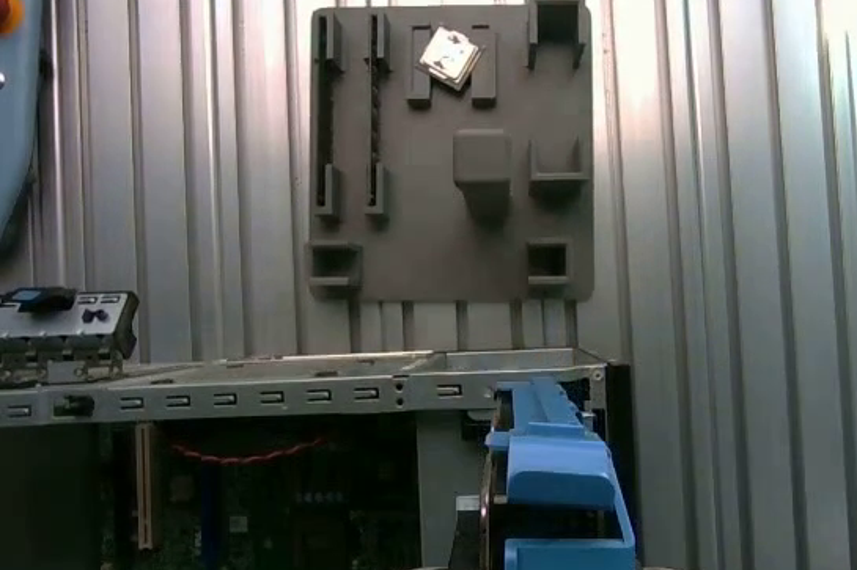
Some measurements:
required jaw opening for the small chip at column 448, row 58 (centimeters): 3.6
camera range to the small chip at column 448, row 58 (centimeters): 44.3
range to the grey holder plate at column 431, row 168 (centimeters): 45.3
